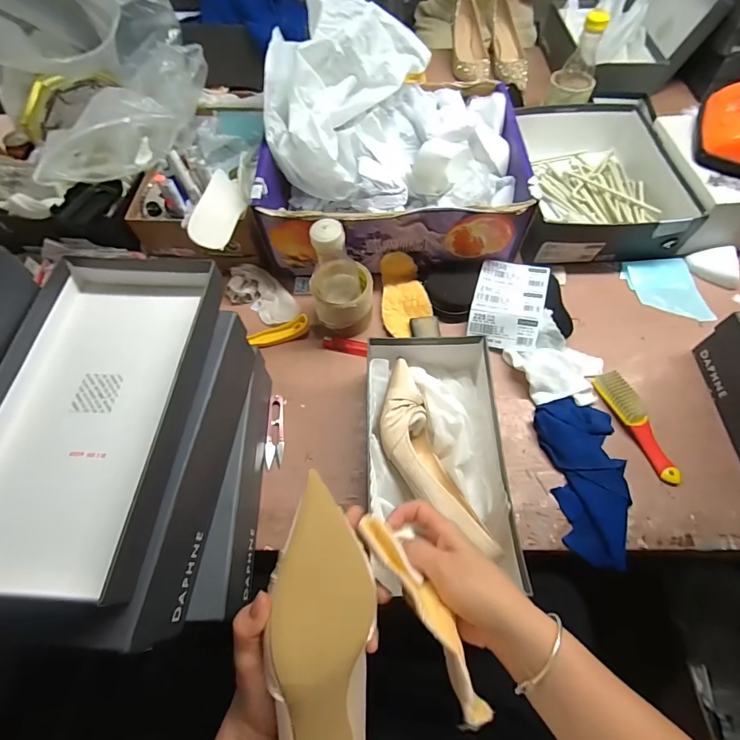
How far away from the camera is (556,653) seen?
29.1 centimetres

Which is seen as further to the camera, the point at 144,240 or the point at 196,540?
the point at 144,240

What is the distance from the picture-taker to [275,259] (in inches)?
25.39

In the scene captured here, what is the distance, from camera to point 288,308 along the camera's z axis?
2.150 ft

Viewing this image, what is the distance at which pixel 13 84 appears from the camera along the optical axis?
2.114 feet

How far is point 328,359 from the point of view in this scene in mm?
615

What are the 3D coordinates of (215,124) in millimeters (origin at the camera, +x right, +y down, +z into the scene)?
(-289, -462, 755)

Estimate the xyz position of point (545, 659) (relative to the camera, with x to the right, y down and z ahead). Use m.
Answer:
(0.125, 0.206, 0.291)

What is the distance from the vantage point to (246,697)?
290 mm

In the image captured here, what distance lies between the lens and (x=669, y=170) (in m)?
0.649

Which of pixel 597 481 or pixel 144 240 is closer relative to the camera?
pixel 597 481

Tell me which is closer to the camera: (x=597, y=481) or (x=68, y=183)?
(x=597, y=481)

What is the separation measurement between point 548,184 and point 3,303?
823mm

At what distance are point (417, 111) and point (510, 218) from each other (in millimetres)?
251

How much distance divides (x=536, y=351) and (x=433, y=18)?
3.784 ft

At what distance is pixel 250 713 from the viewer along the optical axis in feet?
0.954

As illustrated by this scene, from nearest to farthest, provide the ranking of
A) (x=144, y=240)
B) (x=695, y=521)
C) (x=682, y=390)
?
(x=695, y=521), (x=682, y=390), (x=144, y=240)

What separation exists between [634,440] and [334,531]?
437 mm

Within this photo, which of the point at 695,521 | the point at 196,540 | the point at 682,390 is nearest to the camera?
the point at 196,540

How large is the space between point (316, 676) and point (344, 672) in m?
0.021

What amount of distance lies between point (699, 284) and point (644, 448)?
1.099 ft

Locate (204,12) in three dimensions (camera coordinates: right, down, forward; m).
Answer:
(-0.310, -0.671, 0.749)

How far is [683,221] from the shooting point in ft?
1.933
